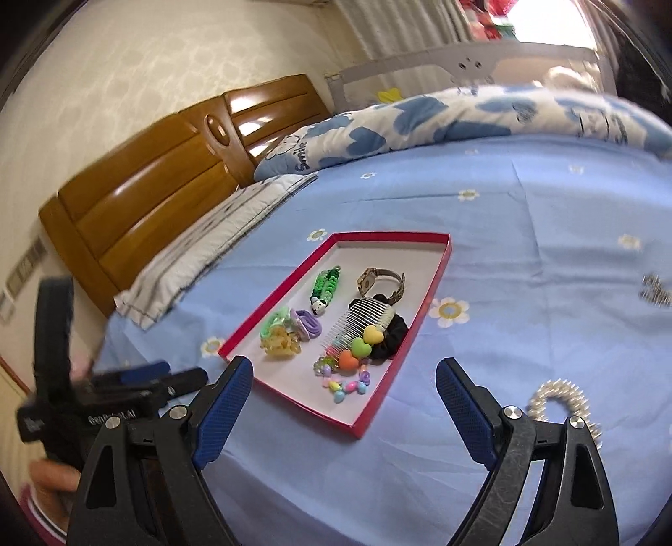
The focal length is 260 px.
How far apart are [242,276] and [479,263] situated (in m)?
0.438

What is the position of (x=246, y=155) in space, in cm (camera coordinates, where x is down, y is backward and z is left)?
(-66.2, -110.1, 47.2)

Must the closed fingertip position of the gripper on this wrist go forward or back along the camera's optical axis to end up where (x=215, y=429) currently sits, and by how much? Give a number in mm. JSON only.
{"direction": "back", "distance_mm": 59}

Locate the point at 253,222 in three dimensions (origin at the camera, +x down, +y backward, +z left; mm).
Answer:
(-198, -726, 264)

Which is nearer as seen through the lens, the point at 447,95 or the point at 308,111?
the point at 447,95

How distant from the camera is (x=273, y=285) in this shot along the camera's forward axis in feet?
1.435

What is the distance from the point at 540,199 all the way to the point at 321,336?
448 mm

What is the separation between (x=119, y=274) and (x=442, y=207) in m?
1.057

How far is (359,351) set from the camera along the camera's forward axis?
0.792 feet

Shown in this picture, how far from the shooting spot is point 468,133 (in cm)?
67.1

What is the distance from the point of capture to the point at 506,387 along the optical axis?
0.585ft

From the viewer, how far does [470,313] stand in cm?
25.5

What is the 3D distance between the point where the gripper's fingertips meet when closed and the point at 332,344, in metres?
0.141

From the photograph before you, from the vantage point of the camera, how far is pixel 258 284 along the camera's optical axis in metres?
0.460

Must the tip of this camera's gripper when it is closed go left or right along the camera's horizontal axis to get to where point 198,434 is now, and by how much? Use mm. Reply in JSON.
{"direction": "left", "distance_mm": 45}

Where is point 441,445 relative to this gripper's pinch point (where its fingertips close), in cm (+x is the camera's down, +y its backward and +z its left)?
(8.5, -3.4, -7.6)

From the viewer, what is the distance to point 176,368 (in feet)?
1.114

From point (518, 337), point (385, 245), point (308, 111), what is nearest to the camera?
point (518, 337)

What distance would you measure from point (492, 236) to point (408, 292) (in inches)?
6.48

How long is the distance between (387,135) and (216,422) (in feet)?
3.159

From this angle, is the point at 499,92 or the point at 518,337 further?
the point at 499,92

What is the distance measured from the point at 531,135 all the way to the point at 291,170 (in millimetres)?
908

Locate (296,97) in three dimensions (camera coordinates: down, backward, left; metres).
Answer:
(-1.227, -1.311, 0.289)

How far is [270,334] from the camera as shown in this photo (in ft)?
0.985

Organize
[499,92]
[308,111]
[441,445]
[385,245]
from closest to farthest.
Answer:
[441,445] → [385,245] → [499,92] → [308,111]

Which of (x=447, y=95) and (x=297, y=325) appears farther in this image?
(x=447, y=95)

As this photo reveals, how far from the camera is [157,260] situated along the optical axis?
72.3 cm
